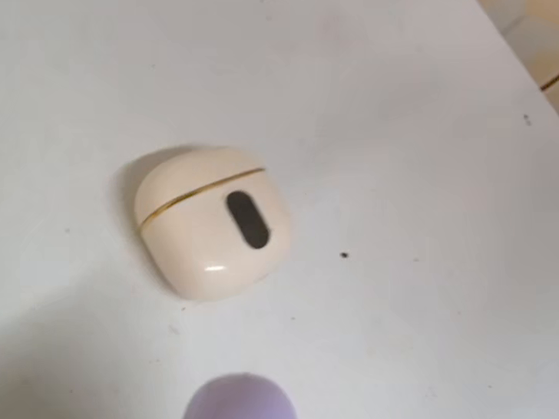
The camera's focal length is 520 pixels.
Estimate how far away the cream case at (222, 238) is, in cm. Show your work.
True span ~ 4.3 cm
Endpoints: (177, 155), (248, 285)
Span in pixels = sqrt((248 - 177)**2 + (285 - 155)**2) = 148 px
Distance from the camera = focal length * true span / span in pixels = 520 * 4.3 / 148 = 15.1 cm
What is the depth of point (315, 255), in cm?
20.4
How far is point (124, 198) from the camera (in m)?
0.163
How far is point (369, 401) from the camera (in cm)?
18.8
